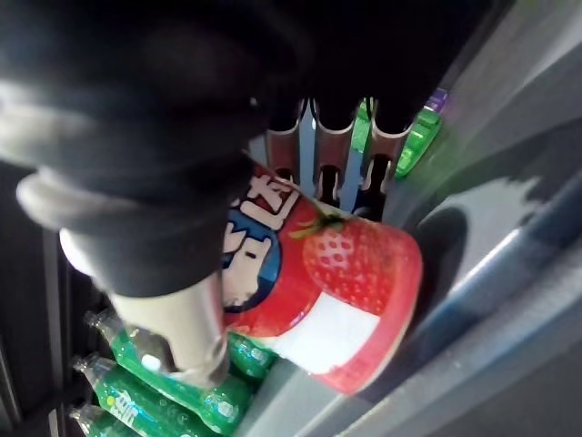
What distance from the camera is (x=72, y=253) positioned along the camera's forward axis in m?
0.063

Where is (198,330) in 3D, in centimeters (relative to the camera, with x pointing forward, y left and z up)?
(7.7, 2.4, -2.8)

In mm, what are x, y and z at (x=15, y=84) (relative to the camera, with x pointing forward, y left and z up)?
(40, 40, 22)

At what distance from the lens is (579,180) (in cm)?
6.5

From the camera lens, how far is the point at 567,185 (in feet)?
0.222

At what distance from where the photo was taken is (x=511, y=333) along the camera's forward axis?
2.49 inches

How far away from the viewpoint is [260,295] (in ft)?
0.273

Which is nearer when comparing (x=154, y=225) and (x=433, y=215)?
(x=154, y=225)

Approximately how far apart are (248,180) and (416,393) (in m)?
0.077

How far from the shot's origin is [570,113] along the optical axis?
0.082 meters

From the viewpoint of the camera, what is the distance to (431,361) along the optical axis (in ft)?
0.259

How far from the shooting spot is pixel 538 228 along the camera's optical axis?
2.77 inches

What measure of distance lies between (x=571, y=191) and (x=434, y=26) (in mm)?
52

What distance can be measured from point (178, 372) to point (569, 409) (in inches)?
3.71

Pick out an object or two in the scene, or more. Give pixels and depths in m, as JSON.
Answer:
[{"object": "gum tub", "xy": [355, 274], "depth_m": 0.084}]

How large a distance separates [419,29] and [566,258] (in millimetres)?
61

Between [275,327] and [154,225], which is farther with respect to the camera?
[275,327]
